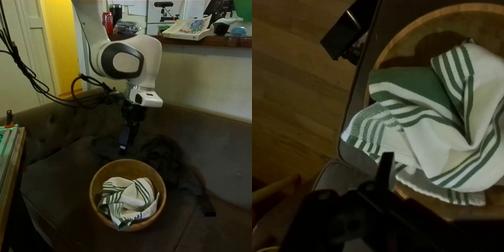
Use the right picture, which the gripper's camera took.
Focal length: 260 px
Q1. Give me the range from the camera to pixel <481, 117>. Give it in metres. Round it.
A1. About 0.25 metres from the camera.

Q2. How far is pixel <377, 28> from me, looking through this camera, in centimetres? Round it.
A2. Approximately 48 centimetres.

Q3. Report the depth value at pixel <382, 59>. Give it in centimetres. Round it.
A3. Roughly 34 centimetres from the viewpoint.

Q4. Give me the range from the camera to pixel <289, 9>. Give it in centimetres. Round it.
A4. Close to 104 centimetres.

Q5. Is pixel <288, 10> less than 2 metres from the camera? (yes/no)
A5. Yes

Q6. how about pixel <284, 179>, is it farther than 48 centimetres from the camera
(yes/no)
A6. Yes

